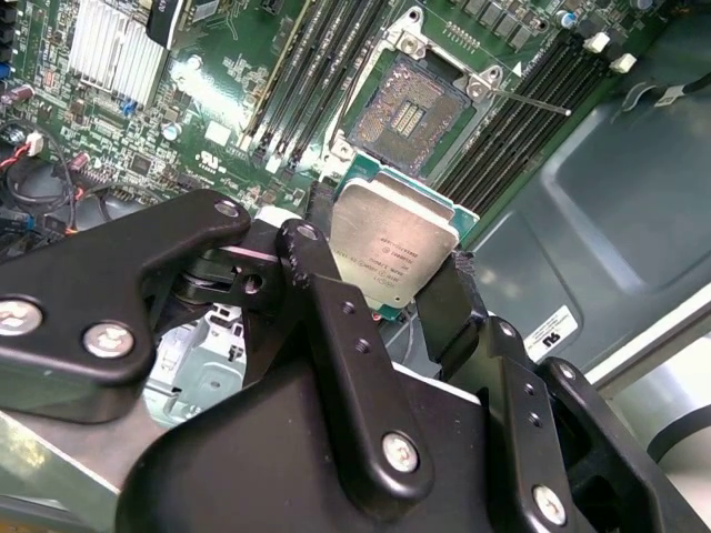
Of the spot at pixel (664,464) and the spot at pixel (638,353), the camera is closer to the spot at pixel (638,353).
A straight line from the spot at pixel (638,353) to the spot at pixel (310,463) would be 154 mm long.
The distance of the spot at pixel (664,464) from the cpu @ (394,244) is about 312 mm.
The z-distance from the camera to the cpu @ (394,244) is 146 mm.
